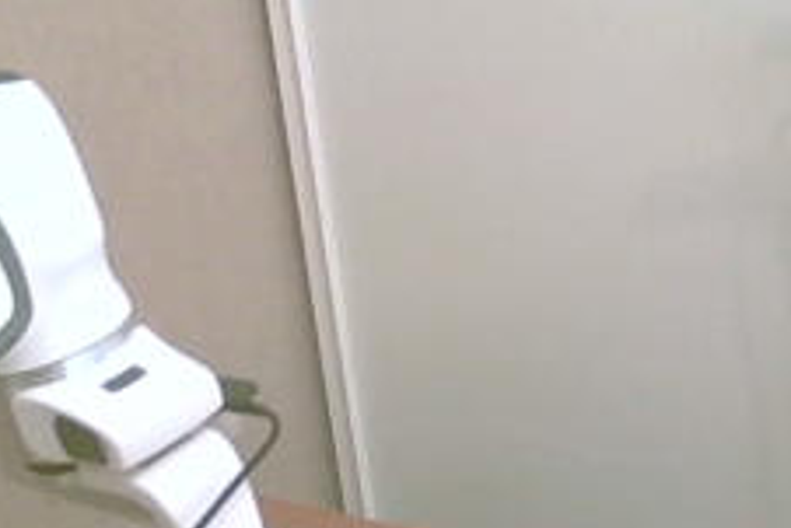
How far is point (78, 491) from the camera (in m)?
0.698
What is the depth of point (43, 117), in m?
0.624
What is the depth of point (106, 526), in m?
0.690
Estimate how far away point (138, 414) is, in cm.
62.2
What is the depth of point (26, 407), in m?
0.642
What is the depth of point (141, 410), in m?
0.623
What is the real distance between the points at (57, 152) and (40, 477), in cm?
18.9
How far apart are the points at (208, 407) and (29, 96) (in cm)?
16.3
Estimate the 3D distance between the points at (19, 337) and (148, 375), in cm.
6.7
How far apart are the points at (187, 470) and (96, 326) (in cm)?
8.1
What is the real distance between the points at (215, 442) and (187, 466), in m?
0.020
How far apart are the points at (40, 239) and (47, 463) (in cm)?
11.9
